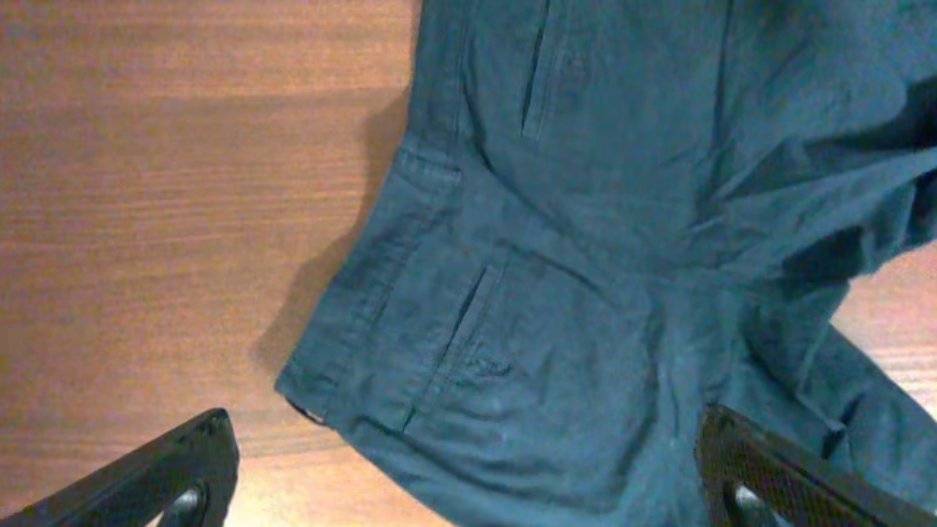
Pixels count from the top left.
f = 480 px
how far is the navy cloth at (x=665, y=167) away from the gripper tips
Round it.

approx. 34 cm

